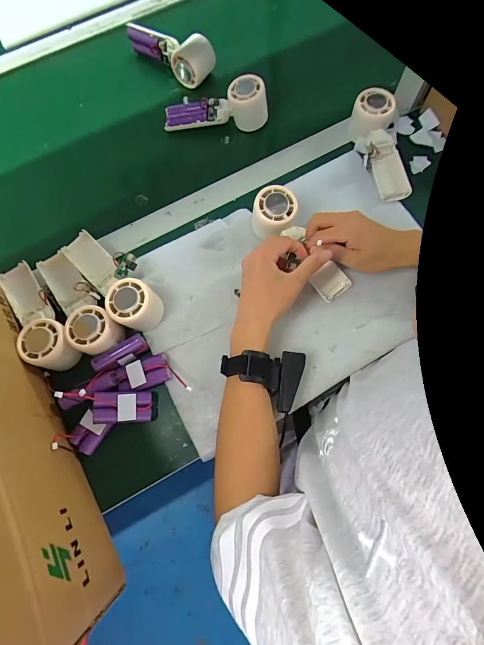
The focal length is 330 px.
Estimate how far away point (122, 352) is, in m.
0.404
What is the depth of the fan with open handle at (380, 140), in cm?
48.8
